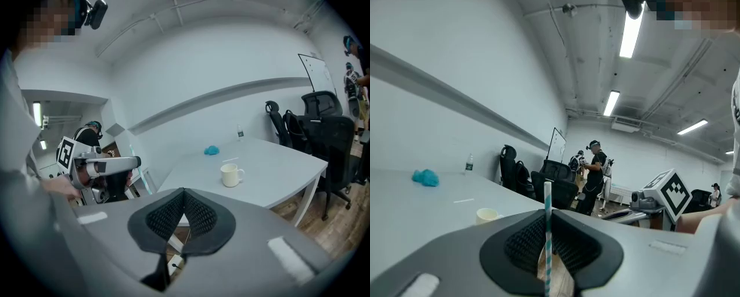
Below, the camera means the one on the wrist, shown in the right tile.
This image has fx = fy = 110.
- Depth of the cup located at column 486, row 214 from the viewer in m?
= 0.36
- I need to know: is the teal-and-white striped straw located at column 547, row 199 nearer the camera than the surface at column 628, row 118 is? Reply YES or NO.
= YES
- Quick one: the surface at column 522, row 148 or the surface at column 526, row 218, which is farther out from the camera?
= surface at column 522, row 148
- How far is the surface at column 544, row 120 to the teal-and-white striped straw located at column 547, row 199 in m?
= 2.77
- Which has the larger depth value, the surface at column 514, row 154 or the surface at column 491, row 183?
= surface at column 514, row 154
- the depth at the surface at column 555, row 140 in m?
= 2.45
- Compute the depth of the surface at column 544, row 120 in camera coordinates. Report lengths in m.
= 2.76
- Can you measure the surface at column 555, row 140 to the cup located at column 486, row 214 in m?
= 2.15
